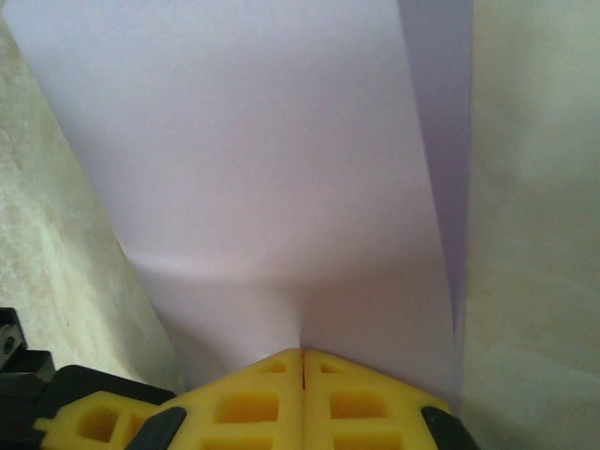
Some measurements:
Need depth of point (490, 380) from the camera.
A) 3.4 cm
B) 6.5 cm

B) 6.5 cm

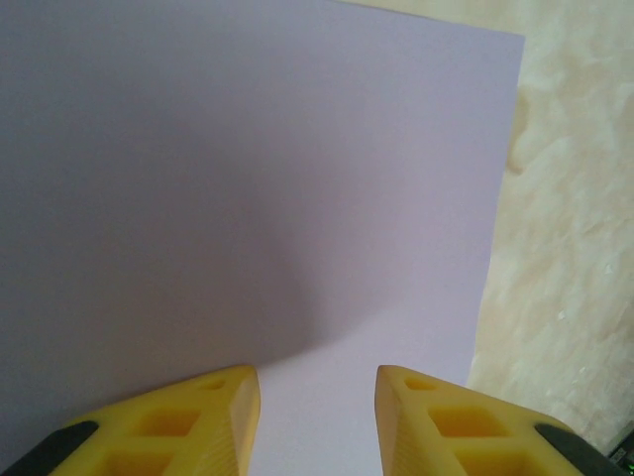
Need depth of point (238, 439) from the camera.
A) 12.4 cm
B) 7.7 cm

B) 7.7 cm

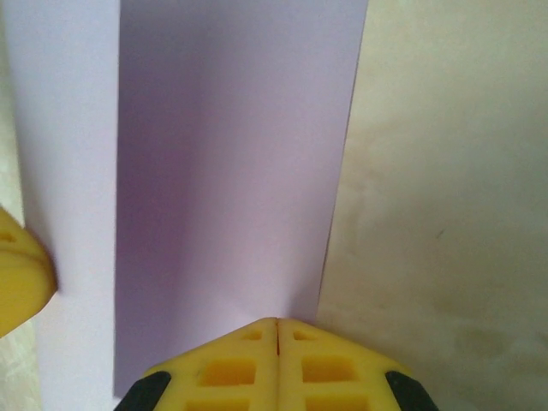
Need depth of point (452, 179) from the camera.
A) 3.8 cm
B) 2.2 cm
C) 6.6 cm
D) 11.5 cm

C) 6.6 cm

